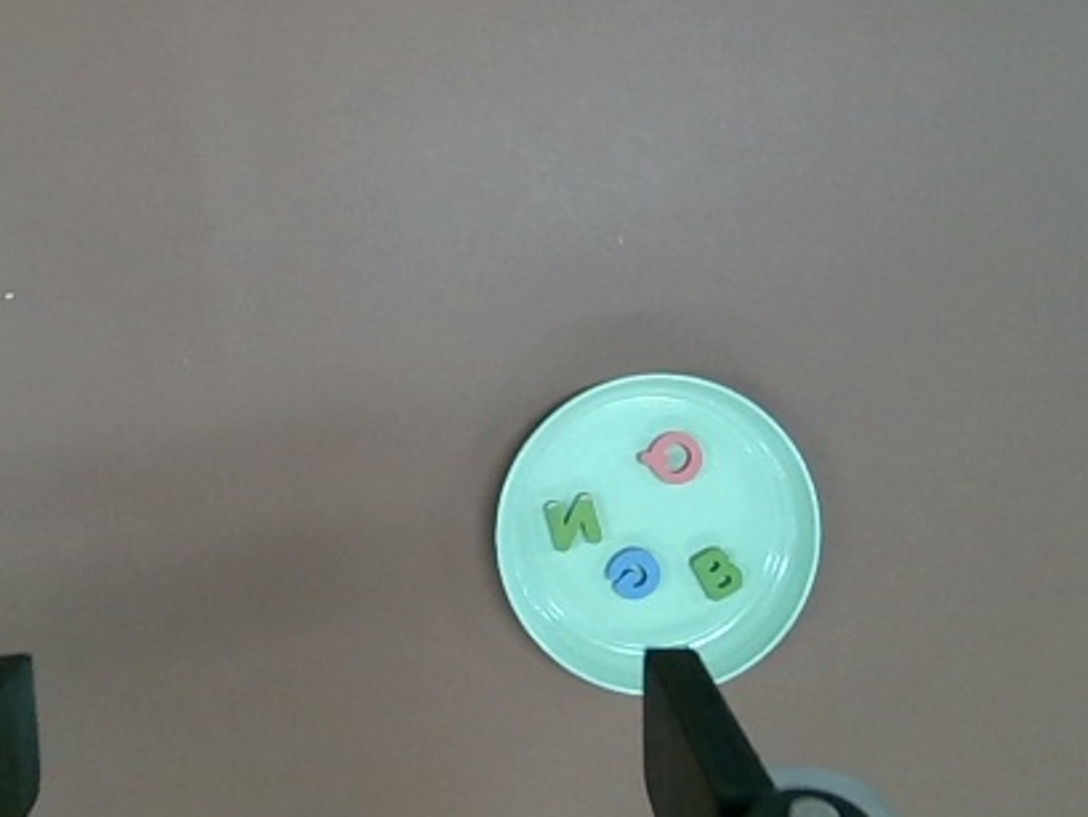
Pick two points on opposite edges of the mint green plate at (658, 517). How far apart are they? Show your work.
Real span ≈ 19.6 cm
Opposite edges: (499, 554), (818, 507)
Span in pixels = √((818 - 499)² + (554 - 507)²) = 322 px
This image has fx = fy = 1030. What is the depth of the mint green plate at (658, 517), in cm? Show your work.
Depth = focal length · real span / span in pixels = 1030 · 19.6 / 322 = 62.7 cm
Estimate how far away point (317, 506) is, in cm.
65.1
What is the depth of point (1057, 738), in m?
0.65
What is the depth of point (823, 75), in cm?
64.2
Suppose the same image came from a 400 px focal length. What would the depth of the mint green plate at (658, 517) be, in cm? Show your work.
Depth = focal length · real span / span in pixels = 400 · 19.6 / 322 = 24.3 cm
